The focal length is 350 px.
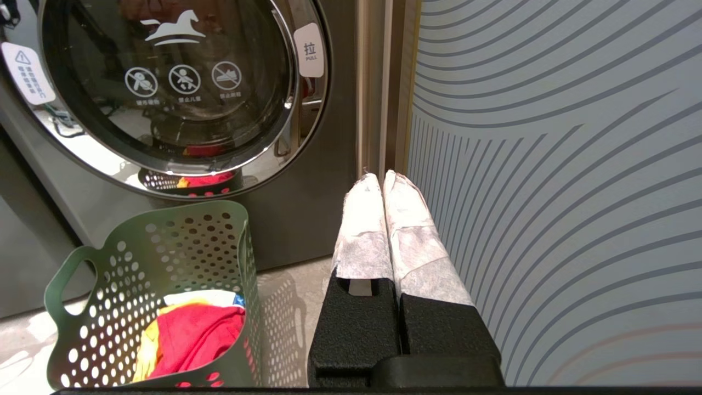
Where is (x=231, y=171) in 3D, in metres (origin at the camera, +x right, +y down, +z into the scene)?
(-0.258, -0.055, 0.756)

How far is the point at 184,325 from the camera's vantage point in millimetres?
732

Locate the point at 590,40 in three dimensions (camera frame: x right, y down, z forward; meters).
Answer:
(0.126, -0.083, 0.186)

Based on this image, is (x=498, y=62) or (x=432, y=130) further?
(x=432, y=130)

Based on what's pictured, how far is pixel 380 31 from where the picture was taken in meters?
0.30

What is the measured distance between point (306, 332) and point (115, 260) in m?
0.42

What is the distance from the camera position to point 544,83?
21.0cm

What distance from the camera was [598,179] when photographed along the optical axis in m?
0.20

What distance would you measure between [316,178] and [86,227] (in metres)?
0.52

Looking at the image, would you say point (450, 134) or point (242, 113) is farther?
point (242, 113)

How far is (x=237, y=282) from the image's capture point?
880mm

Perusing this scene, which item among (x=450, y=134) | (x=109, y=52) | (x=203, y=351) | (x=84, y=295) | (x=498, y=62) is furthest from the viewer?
(x=84, y=295)

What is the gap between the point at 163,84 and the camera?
64.0 cm

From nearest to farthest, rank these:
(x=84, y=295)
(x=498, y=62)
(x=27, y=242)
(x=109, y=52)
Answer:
(x=498, y=62) < (x=109, y=52) < (x=27, y=242) < (x=84, y=295)

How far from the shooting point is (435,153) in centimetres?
34.2

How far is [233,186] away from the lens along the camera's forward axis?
0.78m

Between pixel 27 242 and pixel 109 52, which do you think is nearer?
pixel 109 52

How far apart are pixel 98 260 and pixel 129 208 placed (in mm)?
164

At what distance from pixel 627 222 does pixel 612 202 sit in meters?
0.01

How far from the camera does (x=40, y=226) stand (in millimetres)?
778

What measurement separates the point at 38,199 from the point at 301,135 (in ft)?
1.92

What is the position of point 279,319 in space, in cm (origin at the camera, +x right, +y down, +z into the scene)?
(-17.4, 29.4, 85.2)

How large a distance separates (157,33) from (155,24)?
14 millimetres
